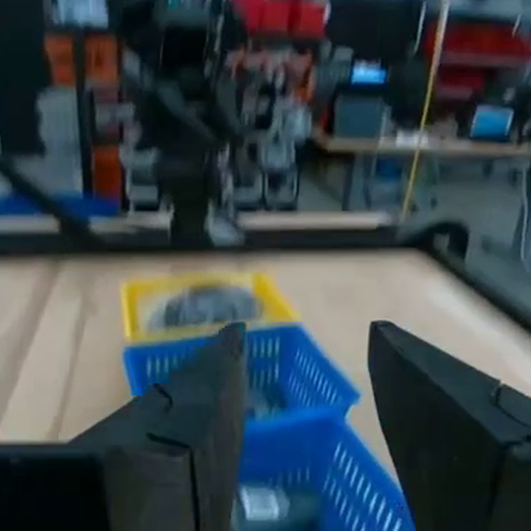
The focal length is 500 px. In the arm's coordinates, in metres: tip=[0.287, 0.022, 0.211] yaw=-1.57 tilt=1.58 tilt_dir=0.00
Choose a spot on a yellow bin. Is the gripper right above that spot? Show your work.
Yellow bin: at (140, 291)
Spot straight below the gripper: below the picture
Gap right in the picture ≈ -0.122 m
Gap up in the picture ≈ 0.362 m
Picture right, in the arm's axes = (cos(yaw), sin(yaw)) = (cos(-1.57), sin(-1.57)) = (0.001, -1.000)
Picture up, in the arm's axes = (-sin(yaw), cos(yaw)) = (1.000, 0.001)
Move = gap right * picture right + gap up * picture up = -0.122 * (0.001, -1.000) + 0.362 * (1.000, 0.001) = (0.362, 0.122) m
Target = tip + move = (0.287, 0.022) + (0.362, 0.122) = (0.649, 0.144) m
Length of the move = sqrt(0.362^2 + 0.122^2) = 0.382 m
Lined up (within 0.02 m)? 0.382 >= 0.02, so no
